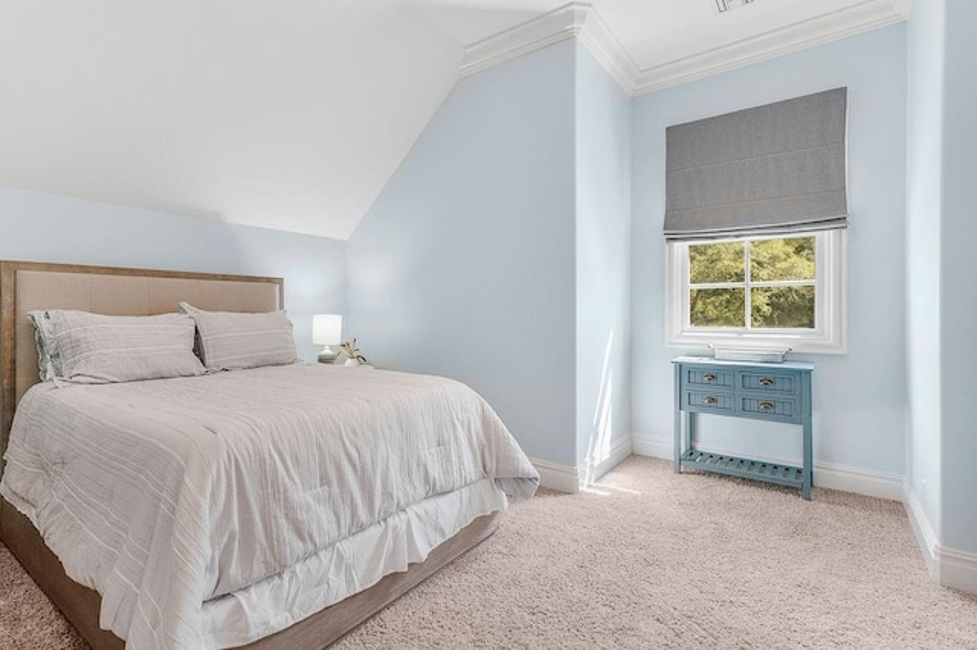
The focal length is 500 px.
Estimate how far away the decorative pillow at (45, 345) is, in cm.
231.6
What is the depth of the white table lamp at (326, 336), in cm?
362.9
